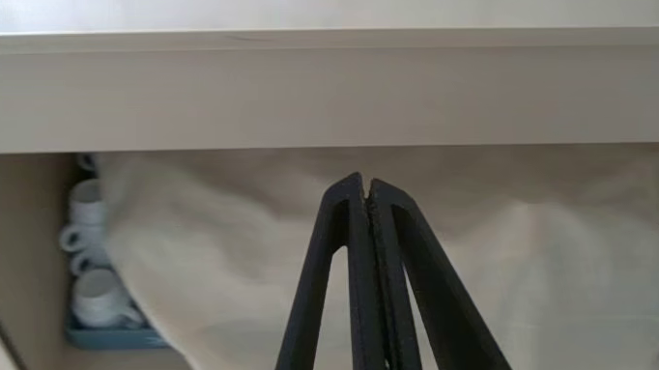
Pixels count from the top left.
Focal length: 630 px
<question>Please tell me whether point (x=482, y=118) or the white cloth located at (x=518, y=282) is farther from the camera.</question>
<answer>white cloth located at (x=518, y=282)</answer>
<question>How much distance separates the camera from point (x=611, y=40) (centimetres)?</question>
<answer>45.1</answer>
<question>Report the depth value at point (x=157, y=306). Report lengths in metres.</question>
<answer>0.740</answer>
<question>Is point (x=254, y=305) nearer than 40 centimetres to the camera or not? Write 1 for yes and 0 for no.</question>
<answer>0</answer>
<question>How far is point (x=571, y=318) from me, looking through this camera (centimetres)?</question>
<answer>75.7</answer>
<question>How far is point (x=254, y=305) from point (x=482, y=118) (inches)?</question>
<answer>15.3</answer>
